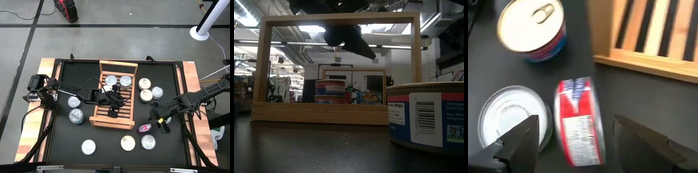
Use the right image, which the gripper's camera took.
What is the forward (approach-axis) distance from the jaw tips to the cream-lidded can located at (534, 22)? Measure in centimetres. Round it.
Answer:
around 15 cm
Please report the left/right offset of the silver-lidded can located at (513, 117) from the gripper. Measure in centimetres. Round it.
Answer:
6 cm to the left
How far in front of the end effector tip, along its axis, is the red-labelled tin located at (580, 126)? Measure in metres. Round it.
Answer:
around 0.04 m
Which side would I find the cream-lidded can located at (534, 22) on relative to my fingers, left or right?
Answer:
left
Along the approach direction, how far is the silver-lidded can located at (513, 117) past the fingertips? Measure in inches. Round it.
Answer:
around 4 in
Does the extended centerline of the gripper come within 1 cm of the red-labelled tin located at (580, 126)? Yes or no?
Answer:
no
